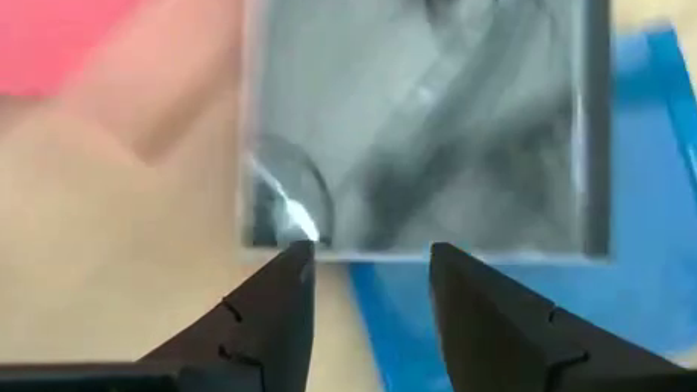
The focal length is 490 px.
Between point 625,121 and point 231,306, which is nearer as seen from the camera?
point 231,306

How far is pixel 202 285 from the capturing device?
0.198m

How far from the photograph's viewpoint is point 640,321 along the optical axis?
0.247 m

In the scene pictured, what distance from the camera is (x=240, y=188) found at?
20.4cm

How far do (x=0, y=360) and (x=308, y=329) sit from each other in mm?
153

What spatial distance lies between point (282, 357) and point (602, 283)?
0.218 m

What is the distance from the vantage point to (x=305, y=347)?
0.090m

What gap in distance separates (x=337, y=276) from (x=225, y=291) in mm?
47

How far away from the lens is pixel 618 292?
245 millimetres

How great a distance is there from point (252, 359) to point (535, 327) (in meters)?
0.039

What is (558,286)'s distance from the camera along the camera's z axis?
23.5cm

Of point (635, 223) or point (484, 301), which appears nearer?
point (484, 301)

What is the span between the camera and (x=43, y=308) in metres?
0.183

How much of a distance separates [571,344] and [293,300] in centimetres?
4.0

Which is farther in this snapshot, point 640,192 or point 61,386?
point 640,192

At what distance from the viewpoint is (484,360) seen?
80 millimetres

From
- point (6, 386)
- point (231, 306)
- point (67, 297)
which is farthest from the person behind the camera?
point (67, 297)

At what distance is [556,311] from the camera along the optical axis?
0.075 metres

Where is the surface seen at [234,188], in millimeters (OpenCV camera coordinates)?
(-48, -3, 203)

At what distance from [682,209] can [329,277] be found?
18.8 cm

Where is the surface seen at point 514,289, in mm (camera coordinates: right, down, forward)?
(27, 15, 82)

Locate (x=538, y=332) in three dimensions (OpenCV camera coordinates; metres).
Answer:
(0.026, 0.018, 0.068)

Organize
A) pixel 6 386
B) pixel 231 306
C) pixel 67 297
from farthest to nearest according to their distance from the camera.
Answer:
pixel 67 297 → pixel 231 306 → pixel 6 386
